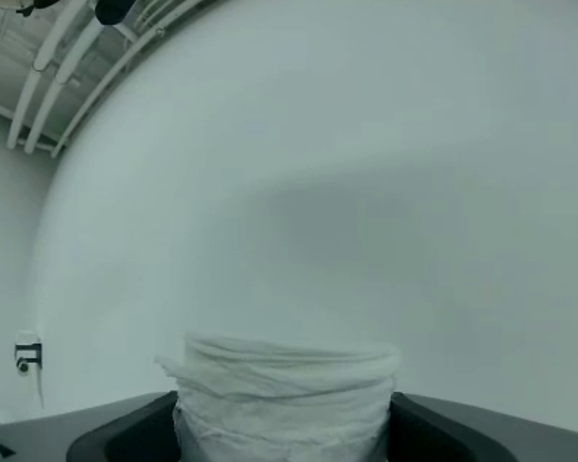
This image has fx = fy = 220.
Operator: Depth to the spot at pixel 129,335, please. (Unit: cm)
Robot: 25 cm
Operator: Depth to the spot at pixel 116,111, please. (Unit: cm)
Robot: 72 cm
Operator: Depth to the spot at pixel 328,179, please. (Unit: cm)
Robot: 20 cm
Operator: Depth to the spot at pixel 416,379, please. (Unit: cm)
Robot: 12 cm
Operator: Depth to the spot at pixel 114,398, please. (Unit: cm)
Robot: 22 cm
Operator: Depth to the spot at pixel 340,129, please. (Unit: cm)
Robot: 22 cm
